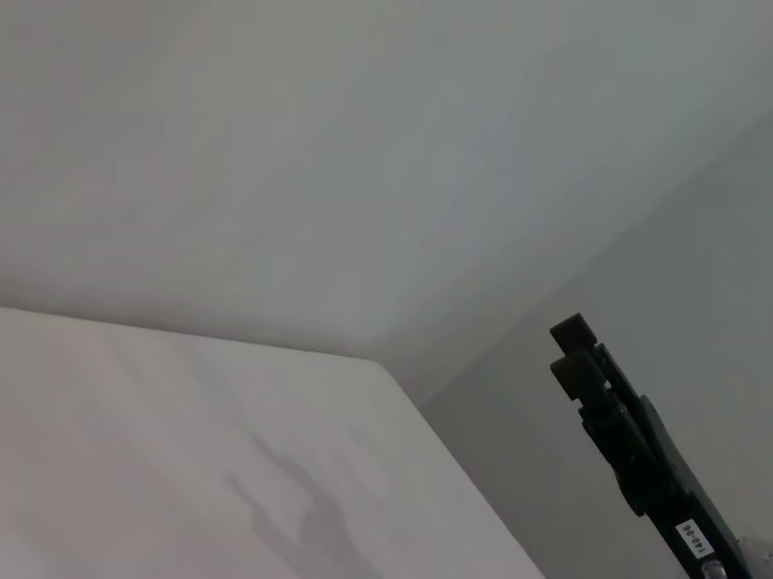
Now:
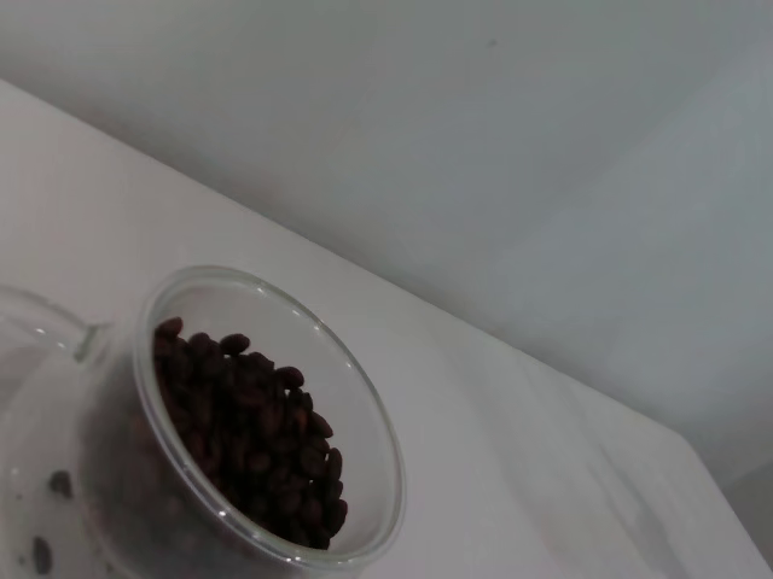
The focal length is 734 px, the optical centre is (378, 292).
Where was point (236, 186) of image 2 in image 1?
out of view
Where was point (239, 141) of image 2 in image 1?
out of view
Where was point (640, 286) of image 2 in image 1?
[267, 217]
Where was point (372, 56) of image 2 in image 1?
out of view
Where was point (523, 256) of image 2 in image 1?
[70, 205]
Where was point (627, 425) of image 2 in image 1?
[299, 374]
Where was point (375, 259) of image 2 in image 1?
out of view
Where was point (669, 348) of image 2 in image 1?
[330, 278]
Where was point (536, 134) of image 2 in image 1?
out of view
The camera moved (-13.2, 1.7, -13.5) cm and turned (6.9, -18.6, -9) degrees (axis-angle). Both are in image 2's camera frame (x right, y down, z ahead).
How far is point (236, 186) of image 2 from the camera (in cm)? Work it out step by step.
In image 1: out of view, so can't triangulate
Estimated depth ≈ 41.6 cm
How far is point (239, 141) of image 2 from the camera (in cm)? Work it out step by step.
In image 1: out of view, so can't triangulate
Estimated depth ≈ 39.4 cm
